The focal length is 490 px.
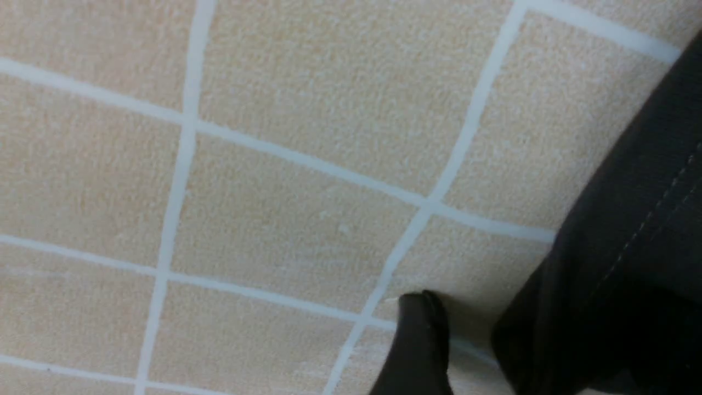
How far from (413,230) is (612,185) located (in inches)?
1.57

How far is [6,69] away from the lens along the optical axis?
0.278ft

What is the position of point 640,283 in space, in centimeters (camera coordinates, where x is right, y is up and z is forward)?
(6.2, -1.7, 10.8)

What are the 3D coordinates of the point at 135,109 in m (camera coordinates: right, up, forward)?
(-0.039, 0.017, 0.090)

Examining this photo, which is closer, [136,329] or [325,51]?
[325,51]

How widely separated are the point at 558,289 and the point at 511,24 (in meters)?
0.057

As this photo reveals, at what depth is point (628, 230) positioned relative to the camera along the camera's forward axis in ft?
0.334

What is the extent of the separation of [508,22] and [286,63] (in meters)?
0.038

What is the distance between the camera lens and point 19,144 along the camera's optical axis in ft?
0.303

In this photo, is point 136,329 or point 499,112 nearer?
point 499,112

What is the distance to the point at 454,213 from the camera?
0.105m

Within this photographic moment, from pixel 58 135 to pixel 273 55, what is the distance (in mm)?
43

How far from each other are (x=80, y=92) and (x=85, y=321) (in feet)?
0.194

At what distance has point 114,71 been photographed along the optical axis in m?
0.085

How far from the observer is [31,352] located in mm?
125

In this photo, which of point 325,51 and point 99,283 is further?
point 99,283

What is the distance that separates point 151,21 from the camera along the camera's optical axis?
0.266ft

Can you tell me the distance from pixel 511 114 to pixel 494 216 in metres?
0.023

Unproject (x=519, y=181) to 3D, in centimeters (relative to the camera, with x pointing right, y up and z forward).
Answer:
(3.4, 0.5, 10.1)

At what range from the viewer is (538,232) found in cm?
10.8

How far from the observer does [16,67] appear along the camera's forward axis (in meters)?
0.084
